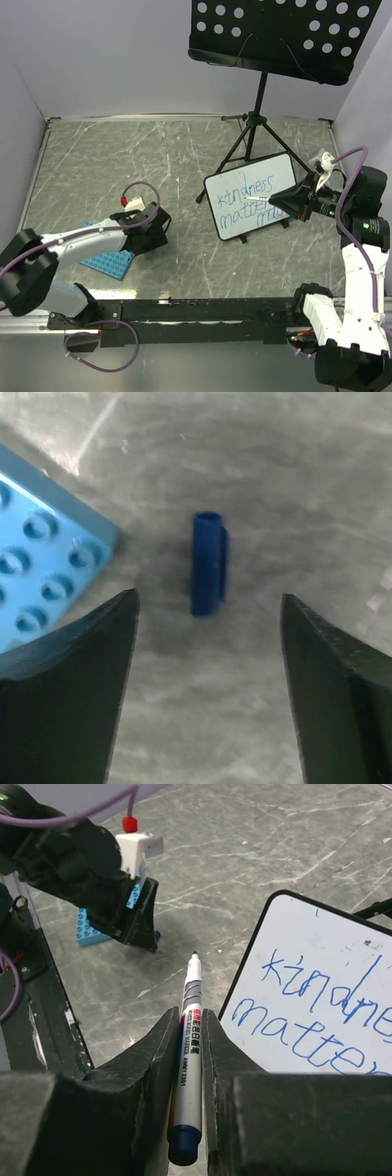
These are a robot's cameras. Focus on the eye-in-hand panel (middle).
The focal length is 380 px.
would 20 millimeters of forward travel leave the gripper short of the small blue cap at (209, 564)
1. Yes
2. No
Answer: 2
